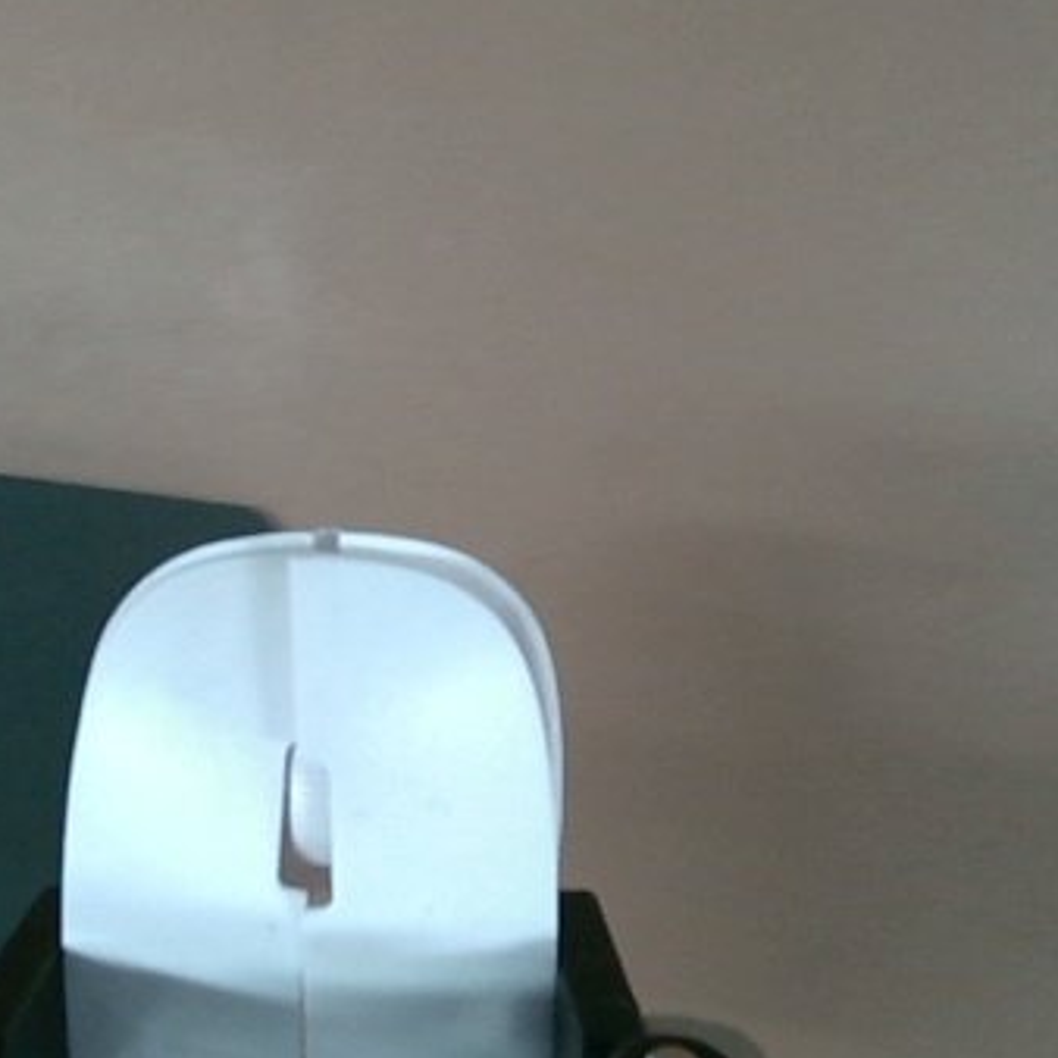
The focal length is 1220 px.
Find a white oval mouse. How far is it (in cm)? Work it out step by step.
Position in the image: (314, 780)
Opposite edges: (64, 899), (555, 899)
Size in the image = 555 − 64 = 491 px
Real size ≈ 5.8 cm
Distance = focal length × real size ÷ size in the image = 1220 × 5.8 ÷ 491 = 14.4 cm
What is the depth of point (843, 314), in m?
0.265
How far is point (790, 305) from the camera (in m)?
0.267
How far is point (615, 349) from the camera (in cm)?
27.5
